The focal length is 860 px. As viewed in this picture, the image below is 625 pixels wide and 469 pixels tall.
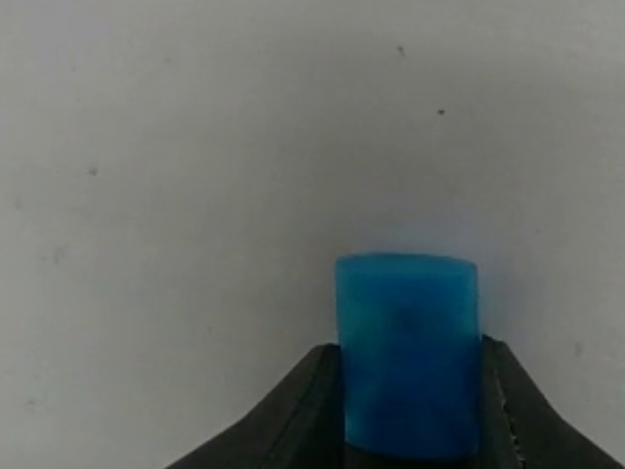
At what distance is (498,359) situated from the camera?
0.128 meters

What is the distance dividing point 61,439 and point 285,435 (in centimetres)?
10.1

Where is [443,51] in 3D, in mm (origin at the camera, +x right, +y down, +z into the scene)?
(22, -31, 144)

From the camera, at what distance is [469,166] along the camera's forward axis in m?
0.146

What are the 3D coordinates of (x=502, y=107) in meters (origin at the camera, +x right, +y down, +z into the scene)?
(0.032, -0.021, 0.142)

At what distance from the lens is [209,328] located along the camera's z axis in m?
0.170

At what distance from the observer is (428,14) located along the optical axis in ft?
0.470

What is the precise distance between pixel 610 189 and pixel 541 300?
0.023 metres

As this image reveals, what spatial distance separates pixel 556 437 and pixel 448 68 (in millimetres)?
71

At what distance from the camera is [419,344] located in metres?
0.139

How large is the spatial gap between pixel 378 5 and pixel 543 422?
0.257ft

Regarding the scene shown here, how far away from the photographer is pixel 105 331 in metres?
0.178

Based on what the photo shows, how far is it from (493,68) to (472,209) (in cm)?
2.4

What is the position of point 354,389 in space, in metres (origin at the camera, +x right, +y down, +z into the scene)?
(0.007, 0.026, 0.146)

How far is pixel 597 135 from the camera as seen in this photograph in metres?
0.138

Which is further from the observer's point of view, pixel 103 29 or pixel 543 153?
pixel 103 29

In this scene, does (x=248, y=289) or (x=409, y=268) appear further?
(x=248, y=289)

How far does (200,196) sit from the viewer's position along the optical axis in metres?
0.165

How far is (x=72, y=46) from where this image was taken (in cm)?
16.7

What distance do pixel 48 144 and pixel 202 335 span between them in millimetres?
47
